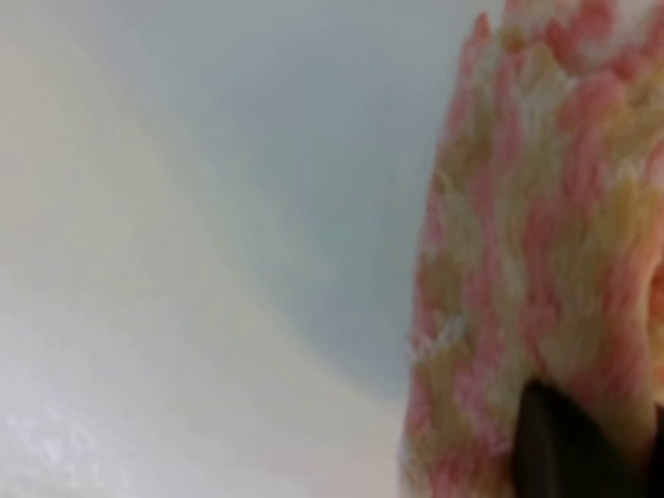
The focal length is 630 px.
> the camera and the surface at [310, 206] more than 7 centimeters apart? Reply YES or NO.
YES
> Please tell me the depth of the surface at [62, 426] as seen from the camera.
about 13.8 centimeters
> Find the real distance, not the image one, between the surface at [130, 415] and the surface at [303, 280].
about 4.8 centimeters
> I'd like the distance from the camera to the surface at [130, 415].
about 13.6 centimeters
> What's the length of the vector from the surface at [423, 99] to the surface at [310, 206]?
about 2.9 centimeters
